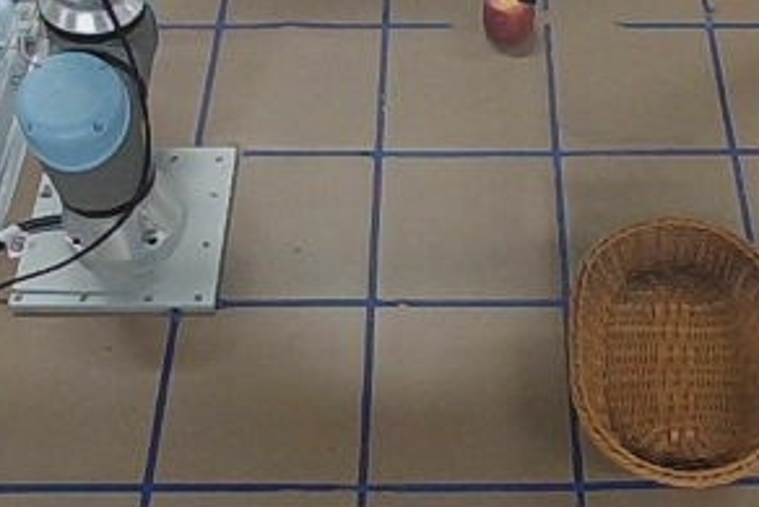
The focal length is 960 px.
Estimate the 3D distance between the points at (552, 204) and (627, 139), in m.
0.153
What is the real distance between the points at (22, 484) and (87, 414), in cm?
10.3
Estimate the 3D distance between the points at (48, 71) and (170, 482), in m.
0.467
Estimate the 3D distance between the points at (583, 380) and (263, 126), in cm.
59.3
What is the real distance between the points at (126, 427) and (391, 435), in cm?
30.5
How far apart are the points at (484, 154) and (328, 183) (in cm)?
21.4
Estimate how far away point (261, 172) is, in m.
1.286
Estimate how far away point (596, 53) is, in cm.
139.3
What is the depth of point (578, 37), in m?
1.408
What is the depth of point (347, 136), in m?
1.312
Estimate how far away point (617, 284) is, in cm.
117.3
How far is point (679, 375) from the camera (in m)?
1.109
